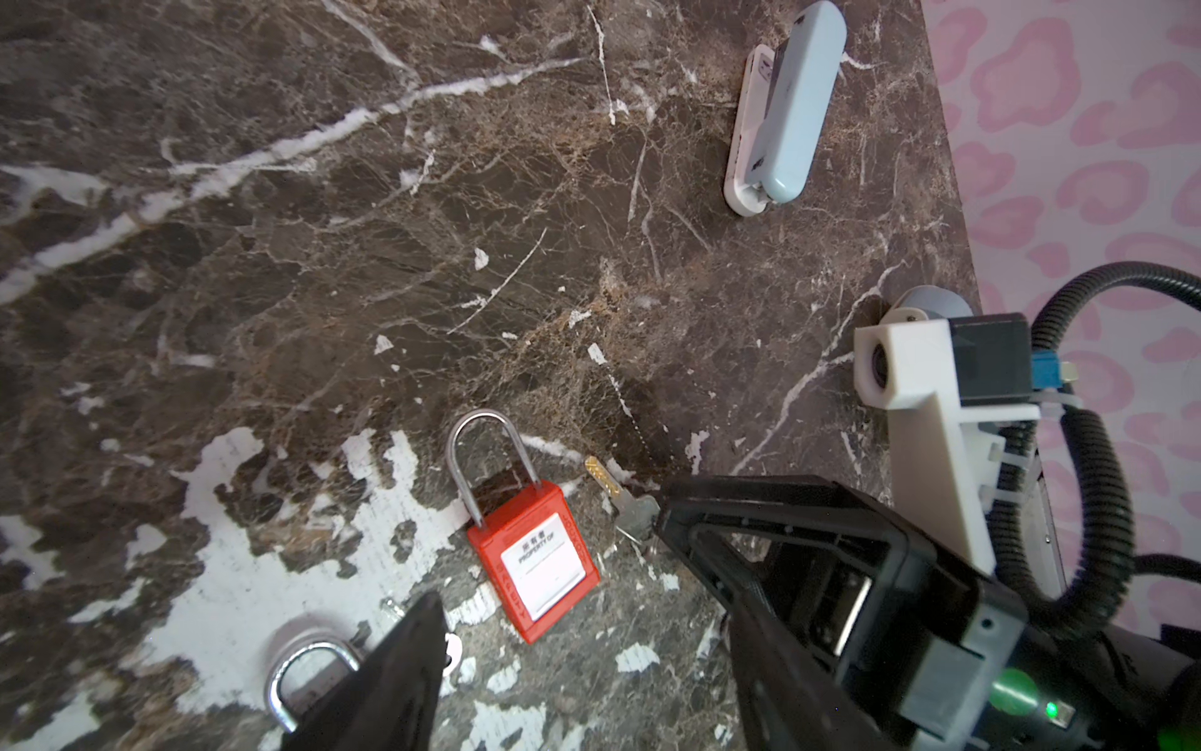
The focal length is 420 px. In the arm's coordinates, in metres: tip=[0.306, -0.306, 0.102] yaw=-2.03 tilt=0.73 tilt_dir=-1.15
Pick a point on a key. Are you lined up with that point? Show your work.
Key: at (635, 509)
Going straight down, the gripper lands at: (477, 530)
Offset right in the image ≈ 0.085 m
Offset up in the image ≈ -0.004 m
Image right, in the arm's axes = (cos(yaw), sin(yaw)) = (cos(-2.03), sin(-2.03)) = (-0.443, -0.896)
Image up, in the arm's axes = (-sin(yaw), cos(yaw)) = (0.896, -0.443)
Move = offset right · image right + offset up · image up = 0.085 · (-0.443, -0.896) + (-0.004) · (0.896, -0.443) = (-0.041, -0.074) m
Goal = tip + move = (0.306, -0.306) + (-0.041, -0.074) = (0.265, -0.380) m
Length of the move = √((-0.041)² + (-0.074)²) = 0.085 m
Lined up (within 0.02 m)? 0.085 ≥ 0.02, so no
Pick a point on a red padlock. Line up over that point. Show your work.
Red padlock: at (527, 541)
Going straight down, the gripper lands at: (477, 530)
Offset right in the image ≈ 0.018 m
Offset up in the image ≈ -0.005 m
Image right, in the arm's axes = (cos(yaw), sin(yaw)) = (cos(-2.03), sin(-2.03)) = (-0.443, -0.896)
Image up, in the arm's axes = (-sin(yaw), cos(yaw)) = (0.896, -0.443)
Move = offset right · image right + offset up · image up = 0.018 · (-0.443, -0.896) + (-0.005) · (0.896, -0.443) = (-0.012, -0.014) m
Goal = tip + move = (0.306, -0.306) + (-0.012, -0.014) = (0.294, -0.320) m
Length of the move = √((-0.012)² + (-0.014)²) = 0.018 m
Lined up to begin with (within 0.02 m)? 0.018 < 0.02, so yes
